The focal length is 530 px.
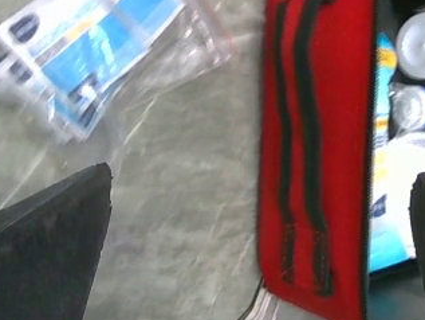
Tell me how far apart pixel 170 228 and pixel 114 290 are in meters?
0.042

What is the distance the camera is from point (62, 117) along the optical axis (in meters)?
0.244

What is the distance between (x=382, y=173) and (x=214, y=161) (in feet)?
0.399

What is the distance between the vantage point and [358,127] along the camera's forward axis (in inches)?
9.79

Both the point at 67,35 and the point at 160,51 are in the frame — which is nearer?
the point at 67,35

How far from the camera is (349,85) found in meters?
0.250

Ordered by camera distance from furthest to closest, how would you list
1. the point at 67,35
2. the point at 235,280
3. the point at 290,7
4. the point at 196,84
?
the point at 235,280
the point at 196,84
the point at 290,7
the point at 67,35

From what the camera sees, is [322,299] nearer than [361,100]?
No

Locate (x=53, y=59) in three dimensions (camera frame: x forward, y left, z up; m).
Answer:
(0.236, 0.069, 0.044)

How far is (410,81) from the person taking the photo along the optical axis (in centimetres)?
36.5

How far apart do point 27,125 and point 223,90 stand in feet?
0.351

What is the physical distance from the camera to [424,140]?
37.6 centimetres

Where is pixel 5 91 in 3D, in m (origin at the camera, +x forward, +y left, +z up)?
(0.242, 0.090, 0.030)

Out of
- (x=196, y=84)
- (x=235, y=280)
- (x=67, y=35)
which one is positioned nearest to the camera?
(x=67, y=35)

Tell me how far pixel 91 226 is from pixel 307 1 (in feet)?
0.556

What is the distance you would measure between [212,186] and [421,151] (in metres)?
0.169

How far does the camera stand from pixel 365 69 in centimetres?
24.4

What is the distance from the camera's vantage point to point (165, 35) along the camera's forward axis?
0.881 feet

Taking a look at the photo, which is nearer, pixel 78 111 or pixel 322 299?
pixel 78 111

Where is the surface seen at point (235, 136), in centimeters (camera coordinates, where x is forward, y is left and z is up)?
(31.2, -1.4, 1.4)

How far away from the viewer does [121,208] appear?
280mm

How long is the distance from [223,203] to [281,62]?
0.299 ft

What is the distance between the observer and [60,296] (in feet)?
0.405
